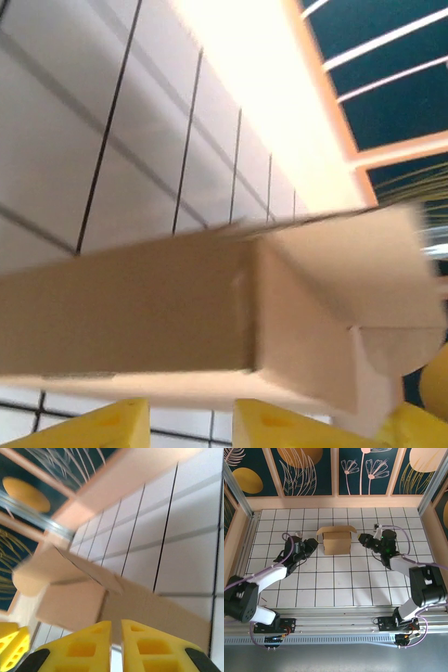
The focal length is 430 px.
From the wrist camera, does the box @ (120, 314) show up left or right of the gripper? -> left
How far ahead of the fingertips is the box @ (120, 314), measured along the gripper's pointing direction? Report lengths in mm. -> ~70 millimetres
